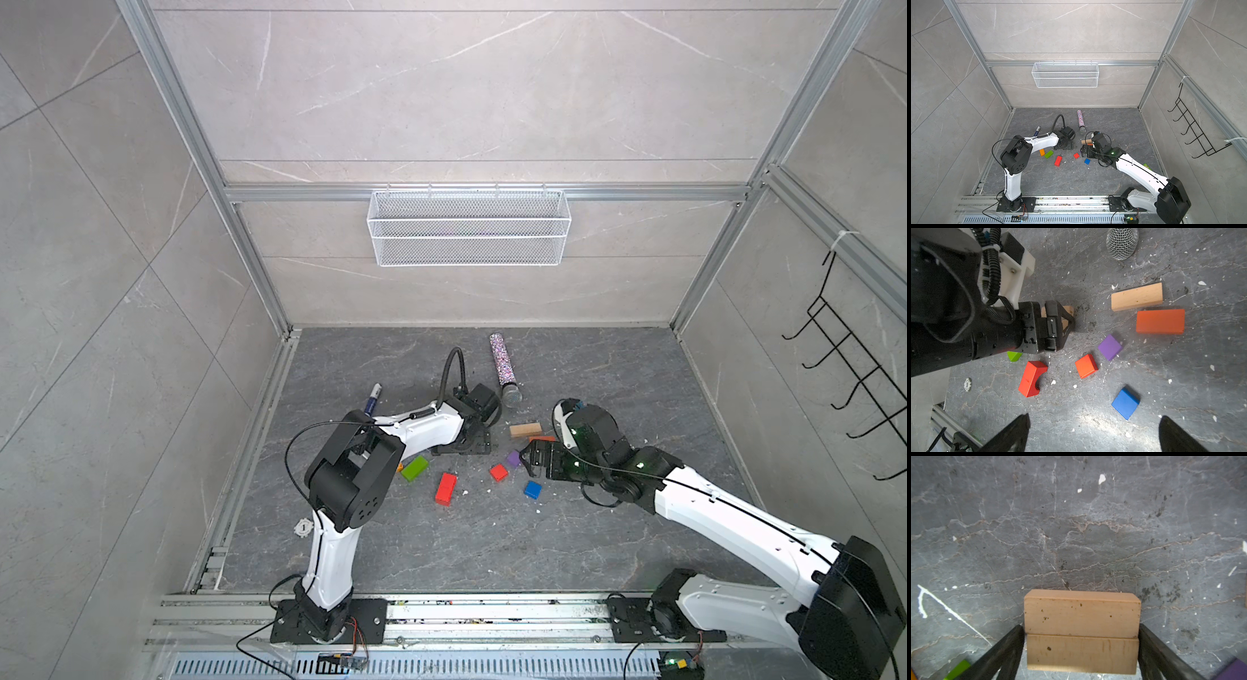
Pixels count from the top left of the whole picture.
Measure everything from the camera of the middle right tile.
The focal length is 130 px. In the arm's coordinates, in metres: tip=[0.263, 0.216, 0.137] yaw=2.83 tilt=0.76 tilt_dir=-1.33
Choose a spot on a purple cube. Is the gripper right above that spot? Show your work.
Purple cube: pixel (1110, 347)
Where the gripper would land: (1127, 393)
Error right in the picture: about -0.023 m
Error up in the picture: about 0.065 m
Picture right, in the arm's axes = (cos(yaw), sin(yaw)) = (cos(2.83), sin(2.83)) = (-0.952, 0.307)
Picture up, in the arm's axes = (-sin(yaw), cos(yaw)) = (-0.307, -0.952)
Move = error right * picture right + error up * picture up = -0.023 * (-0.952, 0.307) + 0.065 * (-0.307, -0.952) = (0.002, -0.069) m
Target = tip + move = (0.263, 0.216) + (0.002, -0.069) = (0.265, 0.147) m
Distance to move = sqrt(0.002^2 + (-0.069)^2) = 0.069 m
Lined up (within 0.02 m)? 0.069 >= 0.02, so no
